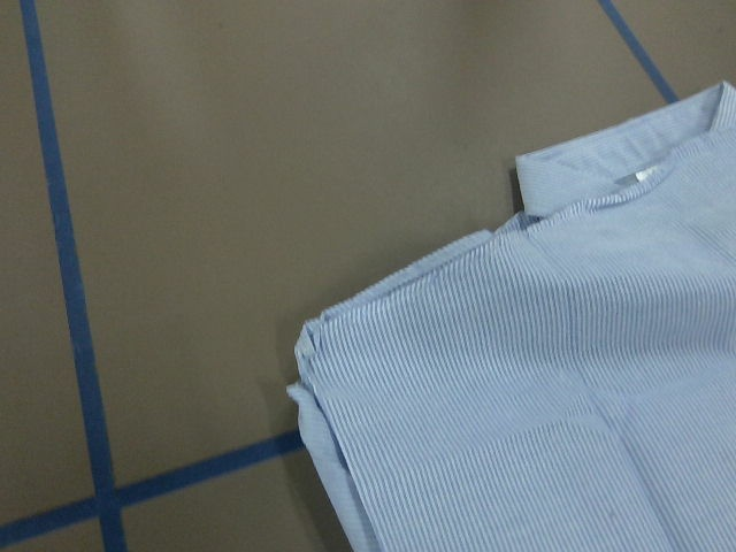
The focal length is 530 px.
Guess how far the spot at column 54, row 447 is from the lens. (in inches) Close to 10.2 inches.
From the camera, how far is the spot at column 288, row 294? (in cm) 29.4 centimeters from the camera.
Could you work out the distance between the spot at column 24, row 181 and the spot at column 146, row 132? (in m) Estimated: 0.074 meters.
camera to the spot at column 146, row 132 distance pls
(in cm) Depth: 32.8 centimeters.
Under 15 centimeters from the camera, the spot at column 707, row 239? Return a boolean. False
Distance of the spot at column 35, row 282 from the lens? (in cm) Approximately 28.8 centimeters.
